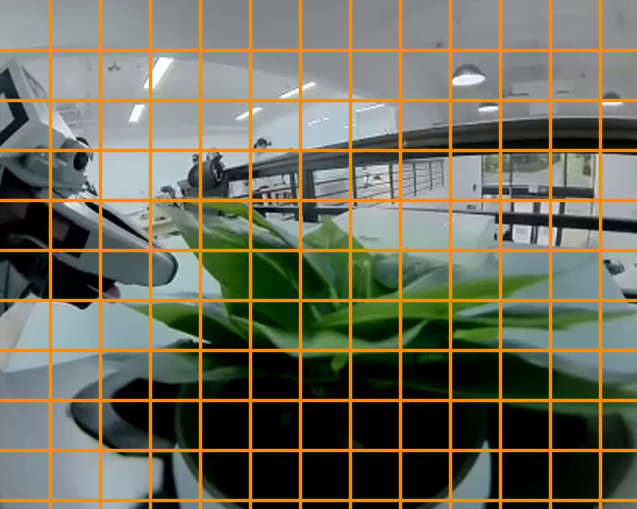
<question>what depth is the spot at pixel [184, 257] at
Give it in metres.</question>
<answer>~0.63 m</answer>
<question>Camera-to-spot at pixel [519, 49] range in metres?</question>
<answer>~3.03 m</answer>
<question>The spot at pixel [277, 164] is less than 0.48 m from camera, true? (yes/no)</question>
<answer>No</answer>
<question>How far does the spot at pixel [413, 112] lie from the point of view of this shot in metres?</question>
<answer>~5.00 m</answer>
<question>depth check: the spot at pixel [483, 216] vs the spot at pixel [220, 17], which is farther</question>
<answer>The spot at pixel [220, 17]</answer>
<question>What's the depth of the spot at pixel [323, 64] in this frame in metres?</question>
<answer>~2.76 m</answer>
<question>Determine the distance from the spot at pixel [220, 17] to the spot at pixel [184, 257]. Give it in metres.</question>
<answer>~2.57 m</answer>
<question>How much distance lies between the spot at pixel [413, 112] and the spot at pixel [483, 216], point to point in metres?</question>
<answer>~5.94 m</answer>
